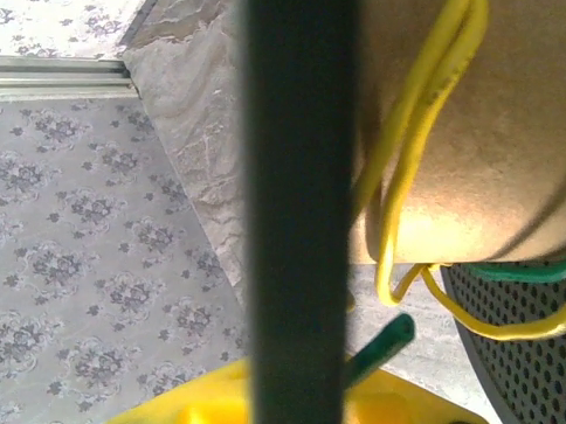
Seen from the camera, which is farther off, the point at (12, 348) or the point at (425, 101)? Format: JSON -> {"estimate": "point at (12, 348)"}
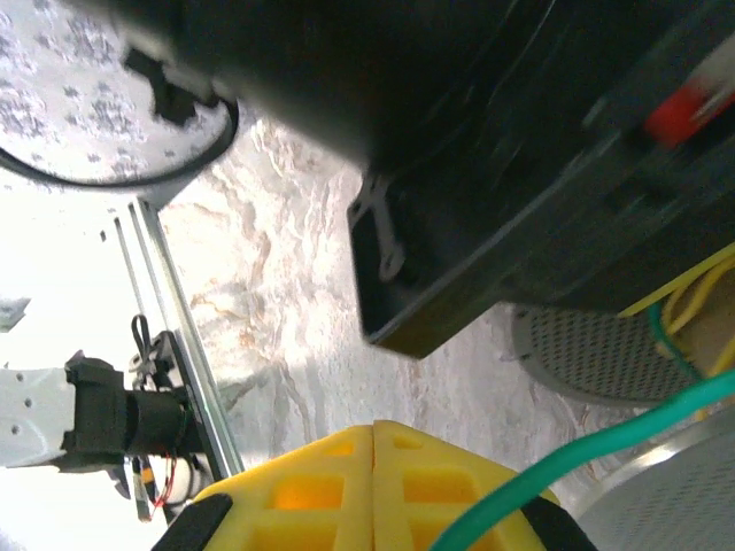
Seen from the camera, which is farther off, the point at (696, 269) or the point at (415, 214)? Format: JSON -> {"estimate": "point at (696, 269)"}
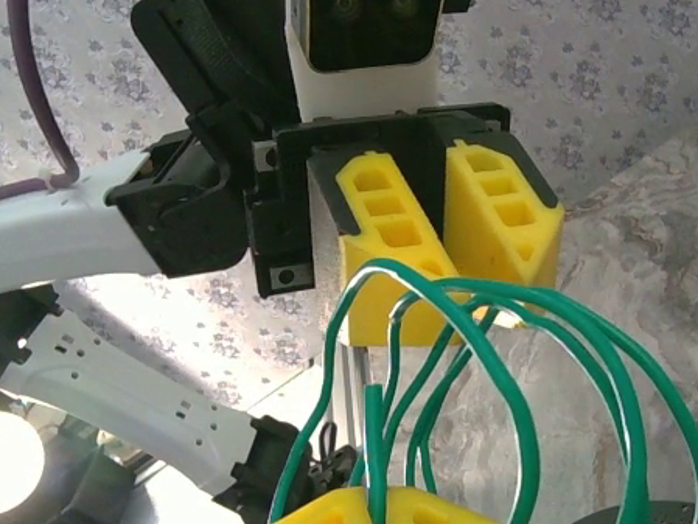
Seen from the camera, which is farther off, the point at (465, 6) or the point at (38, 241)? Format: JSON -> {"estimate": "point at (38, 241)"}
